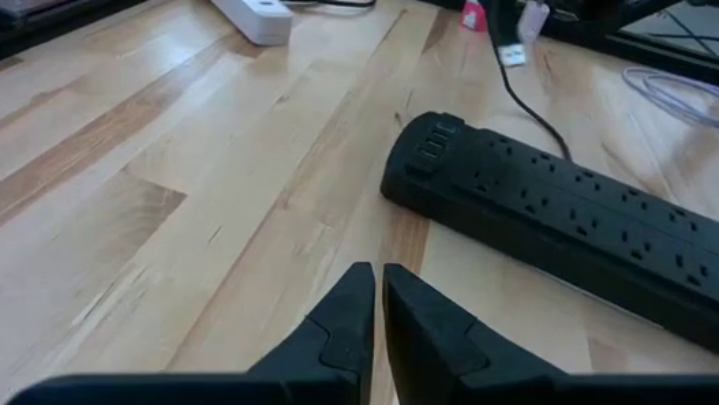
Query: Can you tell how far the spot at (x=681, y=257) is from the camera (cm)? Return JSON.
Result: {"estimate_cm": 26.9}
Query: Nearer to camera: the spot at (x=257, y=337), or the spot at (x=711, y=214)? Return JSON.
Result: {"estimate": "spot at (x=257, y=337)"}
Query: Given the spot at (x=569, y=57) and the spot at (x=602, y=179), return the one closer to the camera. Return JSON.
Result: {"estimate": "spot at (x=602, y=179)"}
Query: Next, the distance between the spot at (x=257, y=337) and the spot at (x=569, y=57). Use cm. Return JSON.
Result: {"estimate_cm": 56.9}
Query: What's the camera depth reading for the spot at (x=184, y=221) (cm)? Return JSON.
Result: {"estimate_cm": 24.3}
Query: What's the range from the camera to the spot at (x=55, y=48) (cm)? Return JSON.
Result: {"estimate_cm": 34.9}
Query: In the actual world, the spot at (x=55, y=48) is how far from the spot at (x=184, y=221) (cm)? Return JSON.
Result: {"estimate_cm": 23.2}
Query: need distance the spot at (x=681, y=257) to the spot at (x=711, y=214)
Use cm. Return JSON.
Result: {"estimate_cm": 13.6}
